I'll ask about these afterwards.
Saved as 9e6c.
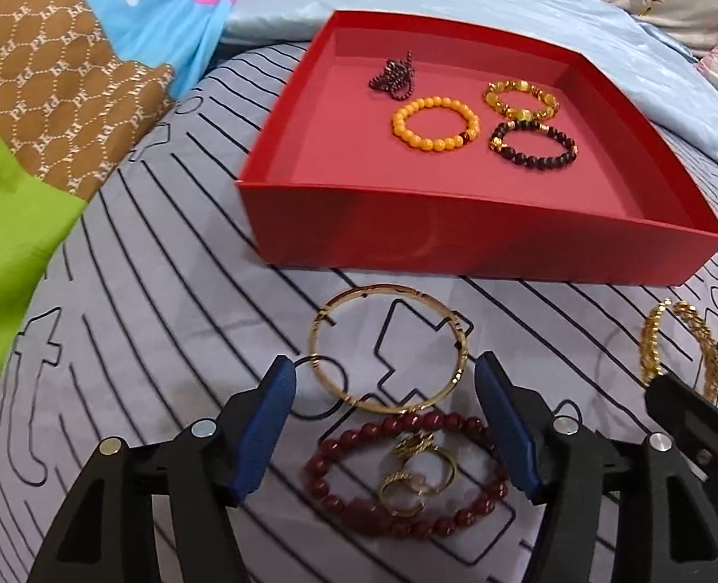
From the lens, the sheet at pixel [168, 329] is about 13.5cm away.
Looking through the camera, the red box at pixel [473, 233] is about 12.4cm away.
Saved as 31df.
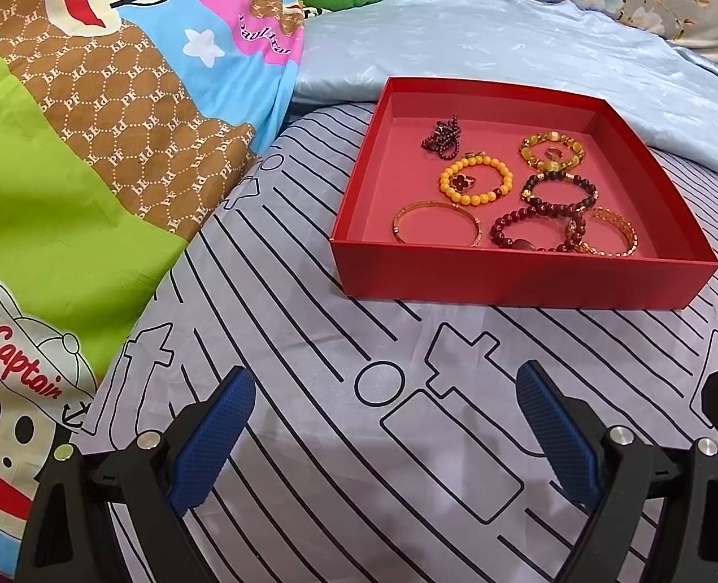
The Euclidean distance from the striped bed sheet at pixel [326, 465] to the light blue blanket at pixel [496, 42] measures 58.9cm.
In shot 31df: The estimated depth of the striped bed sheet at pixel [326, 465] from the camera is 15.5cm.
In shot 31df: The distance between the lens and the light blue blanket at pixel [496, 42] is 41.3cm.
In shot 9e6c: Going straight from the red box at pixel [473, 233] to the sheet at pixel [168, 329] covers 13.2cm.
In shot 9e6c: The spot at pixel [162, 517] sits 9.7cm from the camera.
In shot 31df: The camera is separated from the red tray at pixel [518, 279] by 16.9cm.
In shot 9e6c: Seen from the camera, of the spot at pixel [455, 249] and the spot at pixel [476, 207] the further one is the spot at pixel [455, 249].
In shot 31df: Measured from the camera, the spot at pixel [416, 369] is 18.0cm away.
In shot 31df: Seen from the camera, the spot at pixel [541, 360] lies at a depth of 17.0cm.
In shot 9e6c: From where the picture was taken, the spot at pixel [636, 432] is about 11.1cm away.
